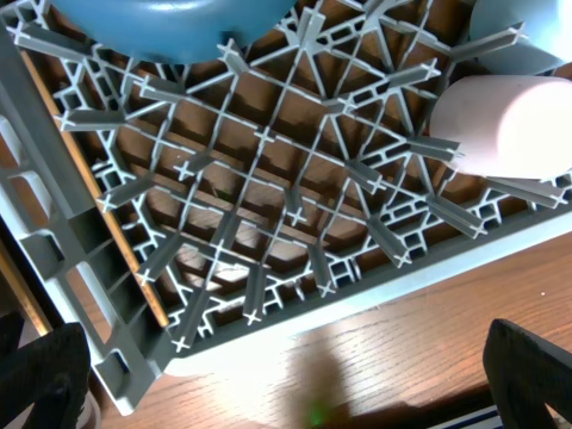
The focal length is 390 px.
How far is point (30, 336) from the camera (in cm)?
35.3
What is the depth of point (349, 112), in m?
0.305
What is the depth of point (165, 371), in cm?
33.5
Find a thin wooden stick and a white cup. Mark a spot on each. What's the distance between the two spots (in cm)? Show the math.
Thin wooden stick: at (70, 142), depth ~ 29.5 cm
White cup: at (518, 119), depth ~ 21.6 cm
Offset in the image plane ~ 29.7 cm
Depth offset = 29.5 - 21.6 = 7.9 cm
Total distance = sqrt(offset in the image plane**2 + depth offset**2) = sqrt(29.7**2 + 7.9**2) = 30.7 cm
